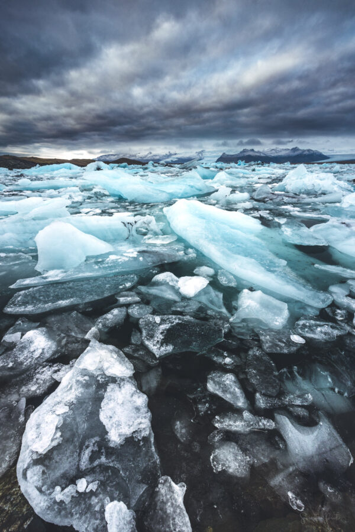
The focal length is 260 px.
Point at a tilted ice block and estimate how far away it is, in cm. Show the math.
Pixel: (237, 248)
Endpoints: (173, 204), (325, 306)
Apparent span = √((325 - 173)² + (306 - 204)²) = 183 px
True span ≈ 276.5 cm
Depth = focal length · true span / apparent span = 260 · 276.5 / 183 = 392.8 cm
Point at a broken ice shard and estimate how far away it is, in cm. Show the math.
Pixel: (66, 294)
Endpoints: (3, 309), (136, 279)
Apparent span = √((136 - 3)² + (309 - 279)²) = 136 px
True span ≈ 151.9 cm
Depth = focal length · true span / apparent span = 260 · 151.9 / 136 = 290.4 cm
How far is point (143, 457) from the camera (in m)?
1.704
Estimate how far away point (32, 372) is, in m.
2.107
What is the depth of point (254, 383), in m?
2.070
